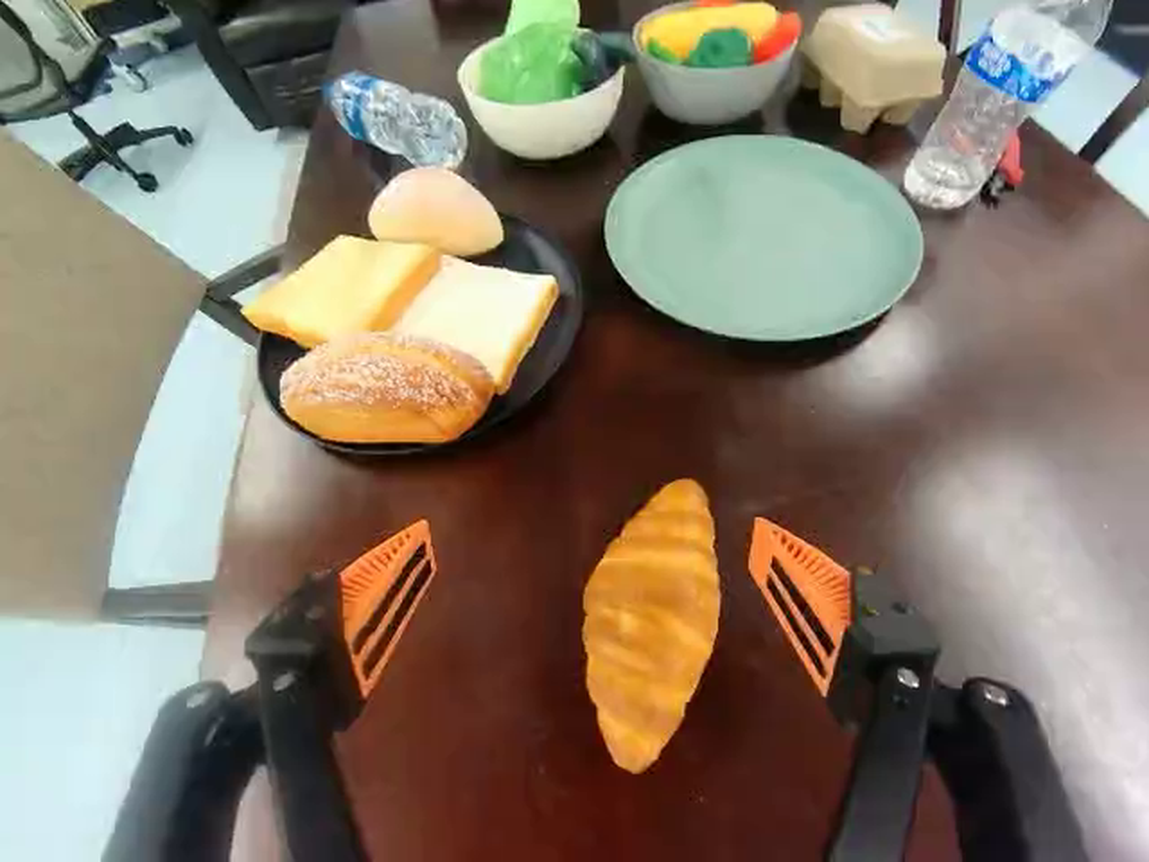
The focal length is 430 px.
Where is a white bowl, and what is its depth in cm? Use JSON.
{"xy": [544, 126], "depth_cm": 40.2}
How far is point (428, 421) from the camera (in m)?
0.253
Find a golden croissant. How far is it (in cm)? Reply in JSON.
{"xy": [650, 620], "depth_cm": 19.9}
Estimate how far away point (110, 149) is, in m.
1.818
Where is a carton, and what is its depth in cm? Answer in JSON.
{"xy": [875, 58], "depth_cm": 39.3}
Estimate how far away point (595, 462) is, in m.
0.285
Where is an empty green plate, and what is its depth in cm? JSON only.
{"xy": [763, 237], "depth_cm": 36.8}
